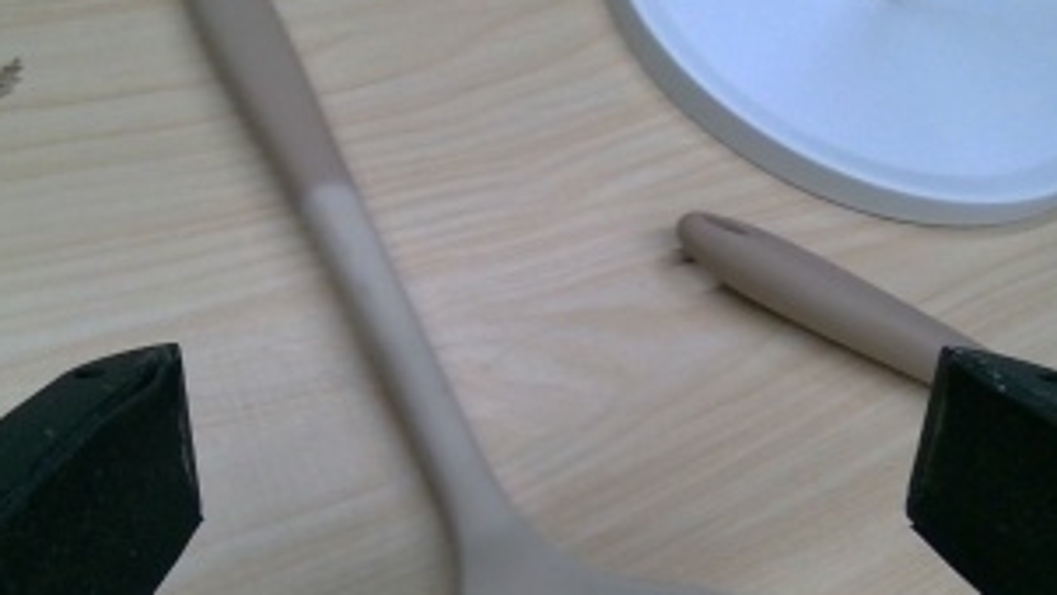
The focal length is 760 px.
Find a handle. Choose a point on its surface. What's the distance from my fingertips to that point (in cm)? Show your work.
Where the fingertips would meet: at (567, 388), depth ≈ 11.2 cm
Handle: at (761, 264), depth ≈ 21.1 cm
Ahead = object depth − fingertip depth = 21.1 − 11.2 = 9.9 cm
Right of the fingertips ≈ 6.3 cm
Down from the fingertips ≈ -3.3 cm
Total distance = √(ahead² + right² + down²) = √(9.9² + 6.3² + (-3.3)²) = 12.2 cm
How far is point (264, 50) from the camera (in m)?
0.216
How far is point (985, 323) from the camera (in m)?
0.237
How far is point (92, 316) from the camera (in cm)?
19.0
